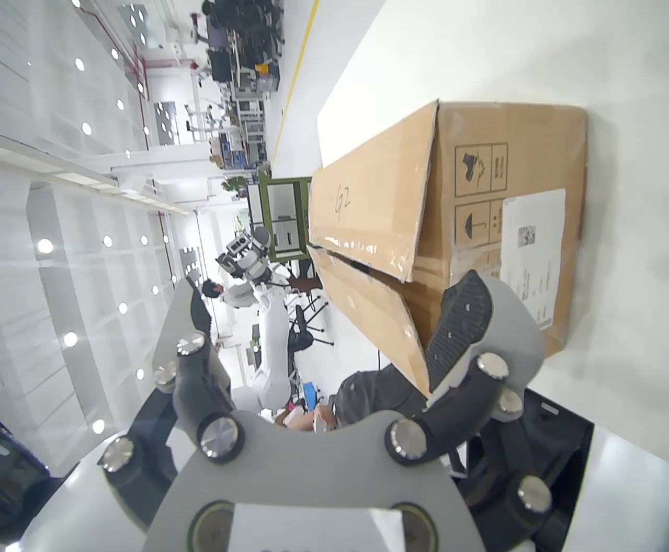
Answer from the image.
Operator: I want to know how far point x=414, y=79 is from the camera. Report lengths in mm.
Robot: Estimated at 366 mm.
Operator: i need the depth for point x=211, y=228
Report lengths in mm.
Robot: It's roughly 6163 mm from the lens.
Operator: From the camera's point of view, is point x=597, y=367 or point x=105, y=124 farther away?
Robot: point x=105, y=124
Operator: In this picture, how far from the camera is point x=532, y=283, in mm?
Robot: Its depth is about 216 mm.
